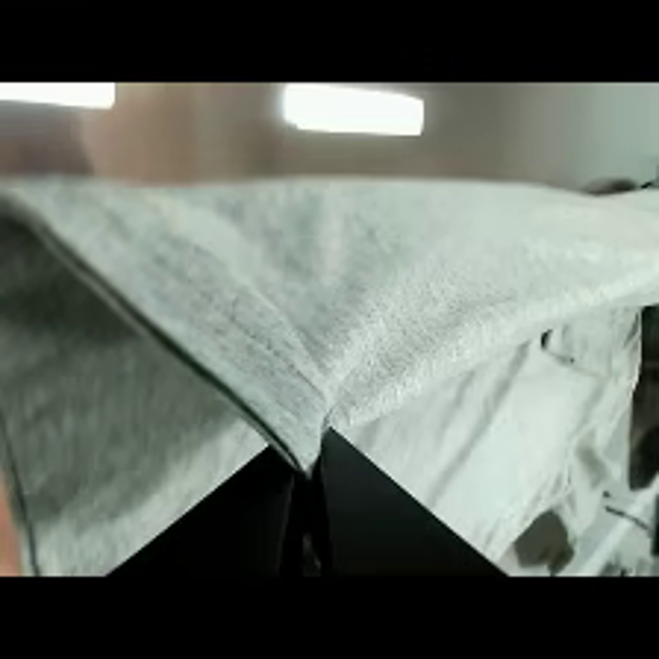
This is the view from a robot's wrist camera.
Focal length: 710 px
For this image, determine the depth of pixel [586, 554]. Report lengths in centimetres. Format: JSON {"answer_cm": 77.1}
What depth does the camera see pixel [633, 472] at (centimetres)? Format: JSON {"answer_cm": 86.8}
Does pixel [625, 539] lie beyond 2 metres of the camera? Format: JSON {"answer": false}
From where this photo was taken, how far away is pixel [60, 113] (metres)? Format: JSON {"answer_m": 0.240}
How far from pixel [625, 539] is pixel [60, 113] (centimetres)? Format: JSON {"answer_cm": 88.6}
